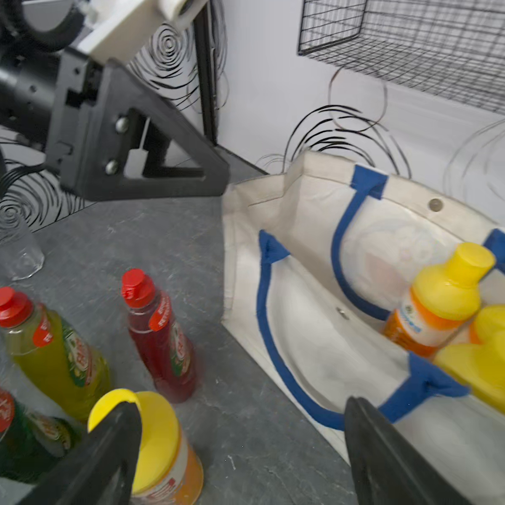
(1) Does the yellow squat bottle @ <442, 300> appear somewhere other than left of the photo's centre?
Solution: Yes
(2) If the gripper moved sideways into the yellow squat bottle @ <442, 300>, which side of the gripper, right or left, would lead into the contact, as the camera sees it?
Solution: Right
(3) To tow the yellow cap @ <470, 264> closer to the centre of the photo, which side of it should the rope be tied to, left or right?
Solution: Left
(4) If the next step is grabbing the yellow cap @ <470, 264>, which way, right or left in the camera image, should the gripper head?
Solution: Right
